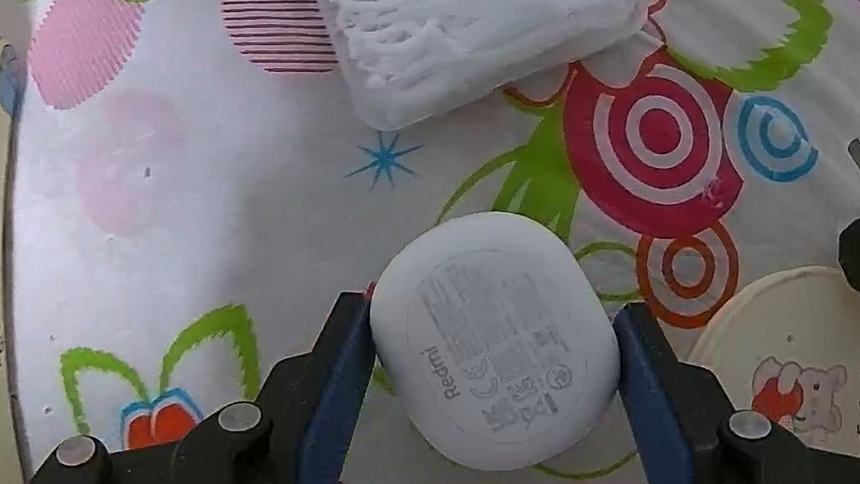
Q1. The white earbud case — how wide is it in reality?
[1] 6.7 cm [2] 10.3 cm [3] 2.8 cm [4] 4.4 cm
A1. [4] 4.4 cm

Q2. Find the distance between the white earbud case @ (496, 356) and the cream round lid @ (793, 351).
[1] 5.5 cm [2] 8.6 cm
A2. [2] 8.6 cm

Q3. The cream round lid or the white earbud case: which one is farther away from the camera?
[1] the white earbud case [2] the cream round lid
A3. [2] the cream round lid

